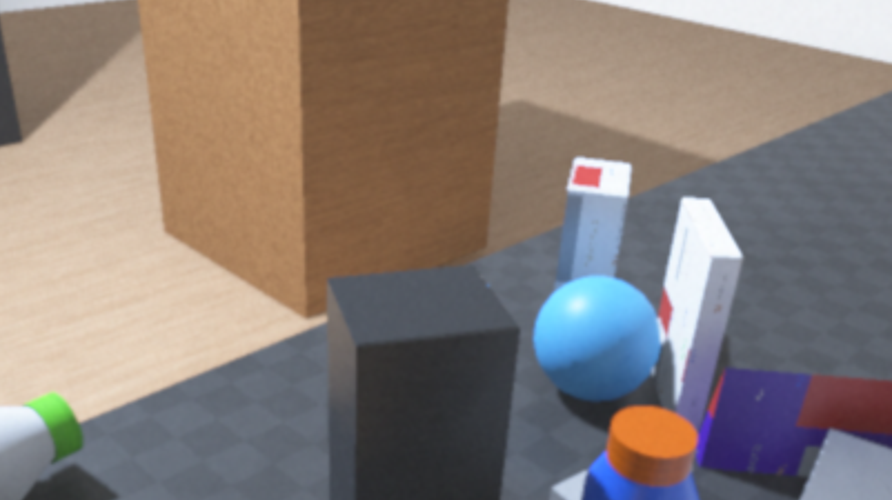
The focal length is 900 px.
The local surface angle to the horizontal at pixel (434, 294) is 0 deg.
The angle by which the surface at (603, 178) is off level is 0 deg.
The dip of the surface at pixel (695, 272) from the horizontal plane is 89 deg.
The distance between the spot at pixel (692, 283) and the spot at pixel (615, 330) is 0.04 meters.
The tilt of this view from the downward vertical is 65 deg.
